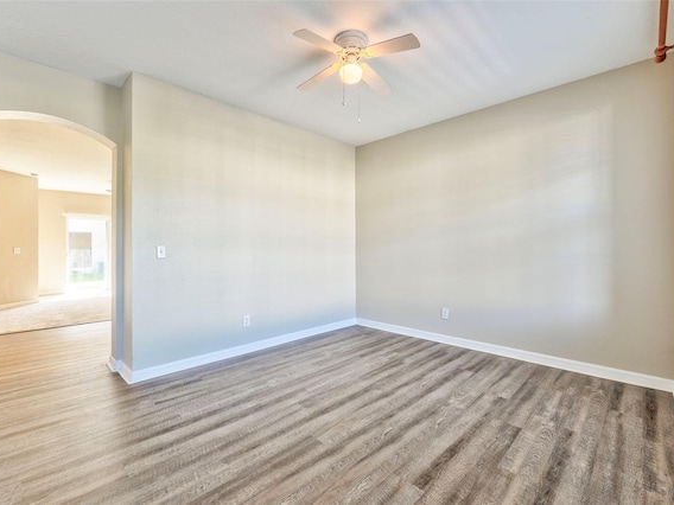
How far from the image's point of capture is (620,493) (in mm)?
1523

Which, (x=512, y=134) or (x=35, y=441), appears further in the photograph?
(x=512, y=134)

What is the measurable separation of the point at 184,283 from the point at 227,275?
0.45 meters

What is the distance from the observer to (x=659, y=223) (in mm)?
2603

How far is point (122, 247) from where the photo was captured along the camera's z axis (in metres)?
3.08

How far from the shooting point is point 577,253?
2.99 meters

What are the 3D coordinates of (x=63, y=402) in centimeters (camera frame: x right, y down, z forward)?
(-210, 116, 251)

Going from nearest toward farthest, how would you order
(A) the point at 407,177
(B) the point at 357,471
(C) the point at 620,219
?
(B) the point at 357,471 → (C) the point at 620,219 → (A) the point at 407,177

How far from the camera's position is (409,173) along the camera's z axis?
14.1ft

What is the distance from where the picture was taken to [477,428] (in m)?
2.09

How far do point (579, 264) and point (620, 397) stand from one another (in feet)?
3.75

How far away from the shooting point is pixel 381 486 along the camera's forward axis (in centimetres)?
160

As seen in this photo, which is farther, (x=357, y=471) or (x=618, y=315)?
(x=618, y=315)

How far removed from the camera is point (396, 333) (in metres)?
4.41

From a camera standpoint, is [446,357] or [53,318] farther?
[53,318]

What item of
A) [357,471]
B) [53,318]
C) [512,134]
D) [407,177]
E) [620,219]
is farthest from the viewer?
[53,318]

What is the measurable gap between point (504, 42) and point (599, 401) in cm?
285

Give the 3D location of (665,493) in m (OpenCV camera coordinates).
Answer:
(1.58, 1.16, 1.51)

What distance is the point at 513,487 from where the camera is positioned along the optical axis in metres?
1.58

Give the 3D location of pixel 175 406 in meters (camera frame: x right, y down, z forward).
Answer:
(-1.22, 1.16, 2.44)

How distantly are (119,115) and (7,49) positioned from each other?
795 millimetres

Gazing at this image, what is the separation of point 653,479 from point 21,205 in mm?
9937

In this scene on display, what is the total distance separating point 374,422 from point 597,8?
3120 millimetres
